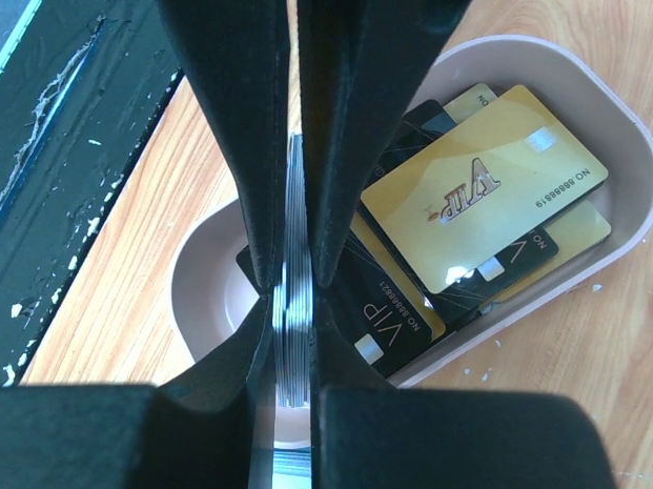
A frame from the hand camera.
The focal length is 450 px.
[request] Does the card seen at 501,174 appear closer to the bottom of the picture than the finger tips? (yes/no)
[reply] no
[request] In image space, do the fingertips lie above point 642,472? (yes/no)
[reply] yes
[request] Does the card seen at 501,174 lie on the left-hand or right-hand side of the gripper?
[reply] right
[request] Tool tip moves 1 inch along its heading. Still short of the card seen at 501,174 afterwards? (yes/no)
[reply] yes
